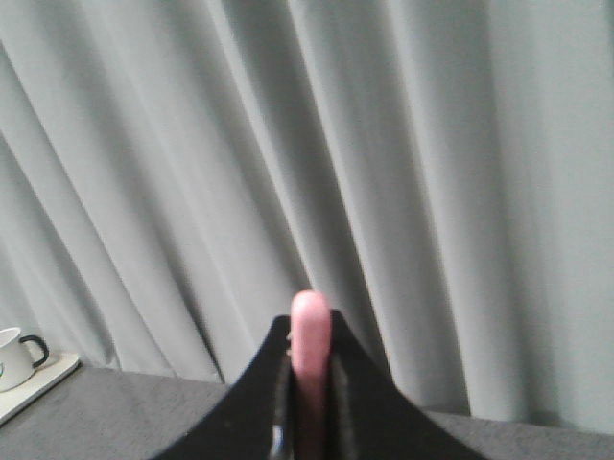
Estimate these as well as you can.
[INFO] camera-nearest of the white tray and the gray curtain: the gray curtain
